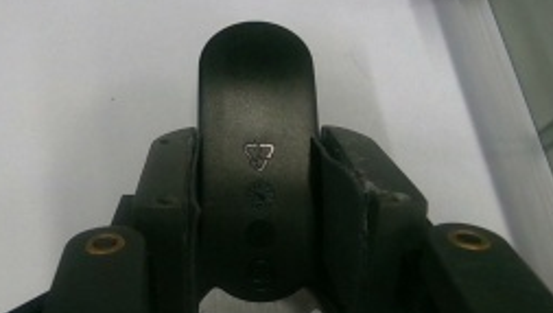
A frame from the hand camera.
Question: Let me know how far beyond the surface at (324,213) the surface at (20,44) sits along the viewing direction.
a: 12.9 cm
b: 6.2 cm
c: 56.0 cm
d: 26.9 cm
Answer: b

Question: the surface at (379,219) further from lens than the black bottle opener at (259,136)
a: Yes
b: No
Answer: b

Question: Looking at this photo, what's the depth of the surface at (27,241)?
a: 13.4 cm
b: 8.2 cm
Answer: a

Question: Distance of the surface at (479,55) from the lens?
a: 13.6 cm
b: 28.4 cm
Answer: a

